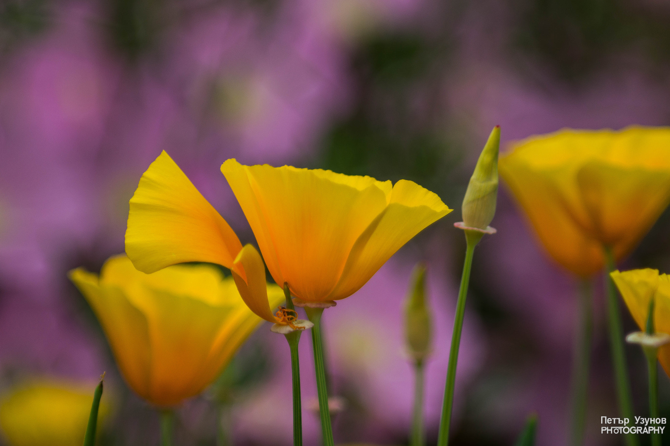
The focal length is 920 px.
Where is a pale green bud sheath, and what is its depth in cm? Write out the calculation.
Location: (483, 185)
Opposite edges: (473, 227), (496, 125)
Apparent size = sqrt((496 - 473)^2 + (227 - 125)^2) = 105 px
Physical size: about 2.0 cm
Distance = focal length * physical size / apparent size = 920 * 2.0 / 105 = 17.5 cm
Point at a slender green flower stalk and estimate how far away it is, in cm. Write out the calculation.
Location: (581, 364)
Opposite edges: (575, 444), (586, 280)
Apparent size = sqrt((586 - 575)^2 + (444 - 280)^2) = 164 px
Physical size: about 4.7 cm
Distance = focal length * physical size / apparent size = 920 * 4.7 / 164 = 26.4 cm
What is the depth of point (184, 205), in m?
0.182
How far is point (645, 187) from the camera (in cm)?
21.9
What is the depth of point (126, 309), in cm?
20.5
